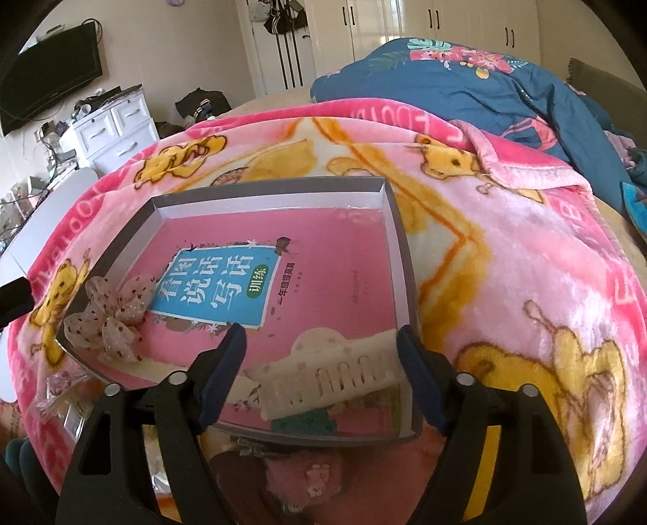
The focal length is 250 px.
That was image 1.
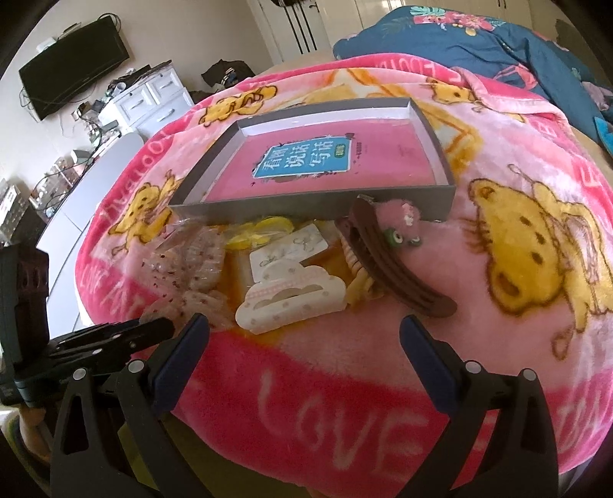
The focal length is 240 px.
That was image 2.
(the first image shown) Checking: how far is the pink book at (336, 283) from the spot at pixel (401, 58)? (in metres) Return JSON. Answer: {"result_m": 0.511}
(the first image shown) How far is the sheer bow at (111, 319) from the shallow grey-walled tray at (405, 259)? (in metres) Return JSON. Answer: {"result_m": 0.241}
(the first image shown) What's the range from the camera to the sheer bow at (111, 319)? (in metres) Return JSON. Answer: {"result_m": 0.150}
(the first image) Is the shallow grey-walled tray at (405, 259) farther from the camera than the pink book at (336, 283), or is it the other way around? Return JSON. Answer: {"result": "pink book"}
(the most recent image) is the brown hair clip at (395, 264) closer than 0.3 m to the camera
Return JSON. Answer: {"result": true}
